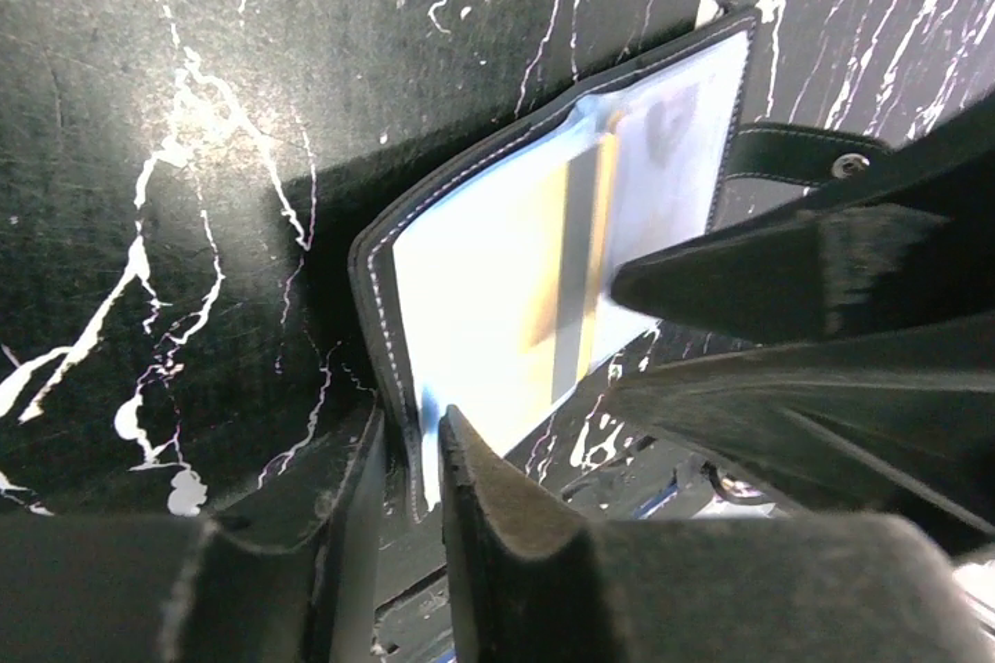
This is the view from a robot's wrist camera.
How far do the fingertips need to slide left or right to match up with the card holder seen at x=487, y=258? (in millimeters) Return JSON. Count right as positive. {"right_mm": 18}
